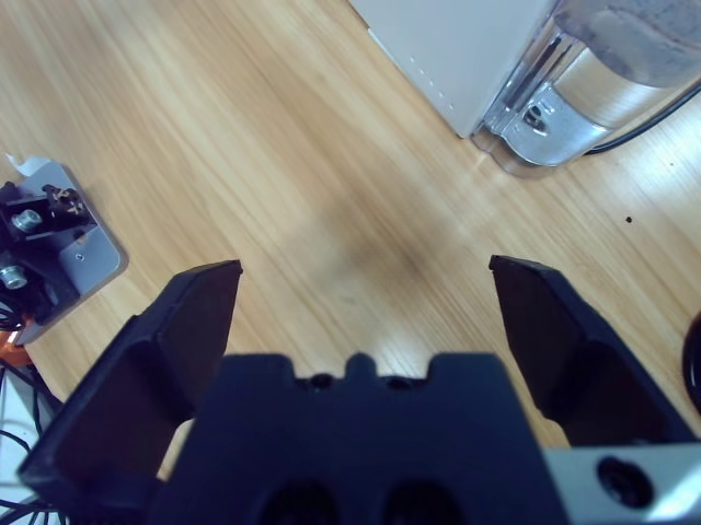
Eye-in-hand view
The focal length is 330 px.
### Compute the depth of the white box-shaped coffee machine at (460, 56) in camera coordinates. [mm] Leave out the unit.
203

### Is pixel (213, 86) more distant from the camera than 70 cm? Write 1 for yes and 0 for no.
0

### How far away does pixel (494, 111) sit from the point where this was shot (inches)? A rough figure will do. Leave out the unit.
9

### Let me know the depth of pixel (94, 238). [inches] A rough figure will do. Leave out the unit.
10

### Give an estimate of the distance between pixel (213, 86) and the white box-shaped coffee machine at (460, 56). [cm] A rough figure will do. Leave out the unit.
20

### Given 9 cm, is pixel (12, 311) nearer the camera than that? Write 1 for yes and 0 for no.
0

